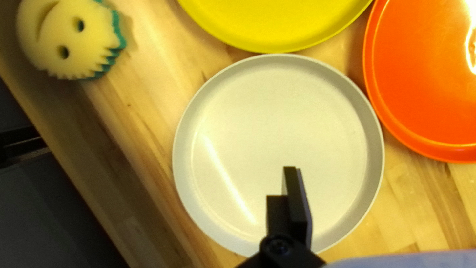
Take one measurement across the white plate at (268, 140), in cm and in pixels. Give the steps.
Actual span ≈ 25.2 cm
Opposite edges: (172, 160), (384, 148)
Apparent span = √((384 − 172)² + (160 − 148)²) = 212 px
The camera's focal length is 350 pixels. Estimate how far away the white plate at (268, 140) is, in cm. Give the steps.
Depth = focal length × actual span ÷ apparent span = 350 × 25.2 ÷ 212 = 41.6 cm
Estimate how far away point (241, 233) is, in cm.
46.6
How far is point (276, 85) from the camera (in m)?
0.409
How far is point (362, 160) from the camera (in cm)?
42.8
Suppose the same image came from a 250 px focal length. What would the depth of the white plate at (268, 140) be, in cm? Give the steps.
Depth = focal length × actual span ÷ apparent span = 250 × 25.2 ÷ 212 = 29.7 cm
